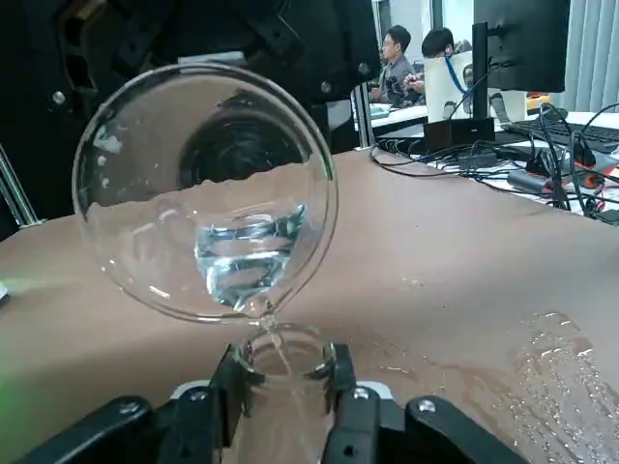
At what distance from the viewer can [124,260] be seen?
21.1 centimetres

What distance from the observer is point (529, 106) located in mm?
1380

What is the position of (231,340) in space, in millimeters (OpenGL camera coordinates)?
(-91, -123, -430)

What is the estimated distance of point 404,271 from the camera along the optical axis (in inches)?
19.95

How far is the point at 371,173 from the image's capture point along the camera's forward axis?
1.024 meters

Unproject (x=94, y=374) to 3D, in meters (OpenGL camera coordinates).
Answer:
(-0.243, -0.158, -0.416)

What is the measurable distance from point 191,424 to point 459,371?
11.55 inches

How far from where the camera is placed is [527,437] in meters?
0.261

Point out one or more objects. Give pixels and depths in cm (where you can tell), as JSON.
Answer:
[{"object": "conical flask", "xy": [283, 360], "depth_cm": 14.7}, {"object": "beaker", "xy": [205, 188]}]

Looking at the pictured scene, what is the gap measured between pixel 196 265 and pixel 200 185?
1.86 inches

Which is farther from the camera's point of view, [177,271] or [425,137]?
[425,137]

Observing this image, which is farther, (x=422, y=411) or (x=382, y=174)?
(x=382, y=174)

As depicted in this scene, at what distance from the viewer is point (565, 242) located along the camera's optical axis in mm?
501

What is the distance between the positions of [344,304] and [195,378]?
18.7 cm

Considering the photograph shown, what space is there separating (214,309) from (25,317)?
0.556m

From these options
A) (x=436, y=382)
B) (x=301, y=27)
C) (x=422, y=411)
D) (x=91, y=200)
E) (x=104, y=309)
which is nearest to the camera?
(x=422, y=411)

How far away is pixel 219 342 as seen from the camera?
1.411ft

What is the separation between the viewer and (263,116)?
205 mm
